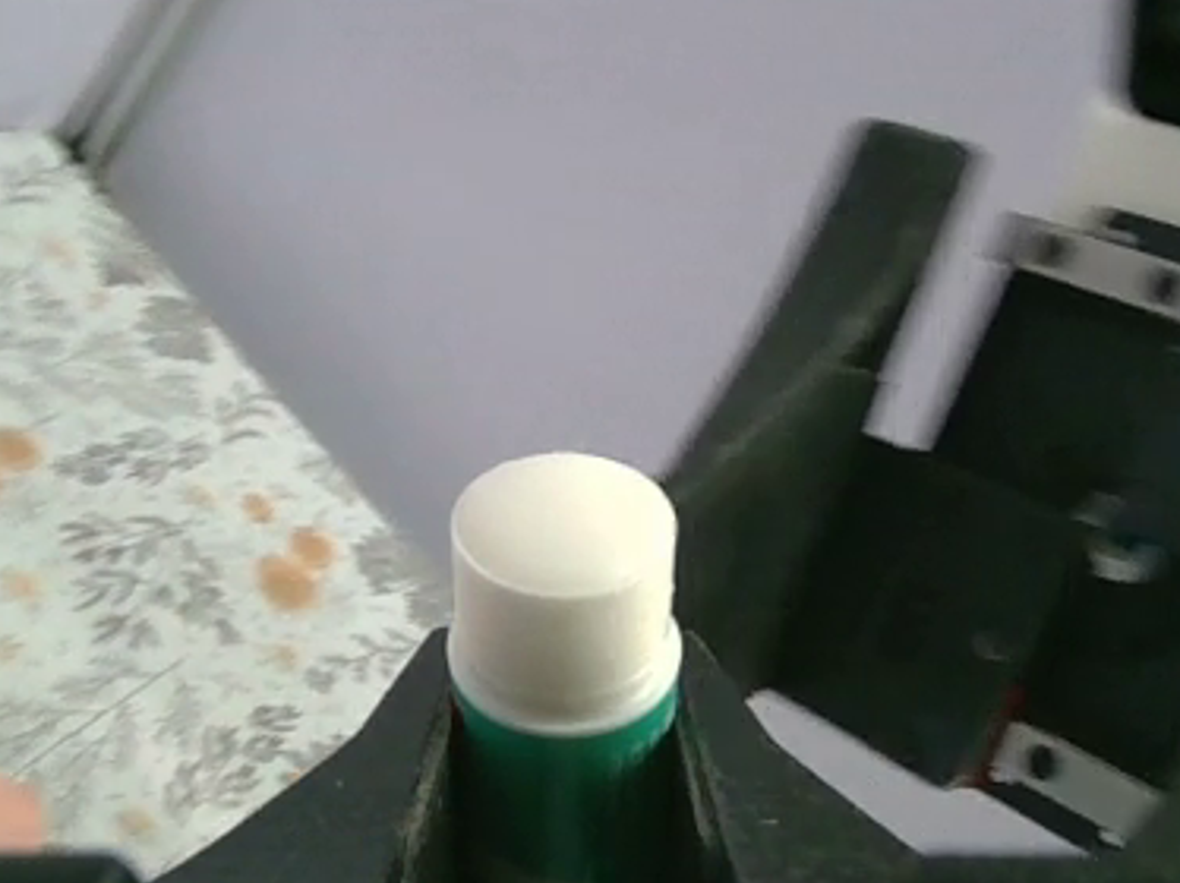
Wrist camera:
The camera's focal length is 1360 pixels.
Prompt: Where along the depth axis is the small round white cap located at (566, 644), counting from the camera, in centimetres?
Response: 10.4 cm

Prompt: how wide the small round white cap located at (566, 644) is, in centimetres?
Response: 1.6 cm

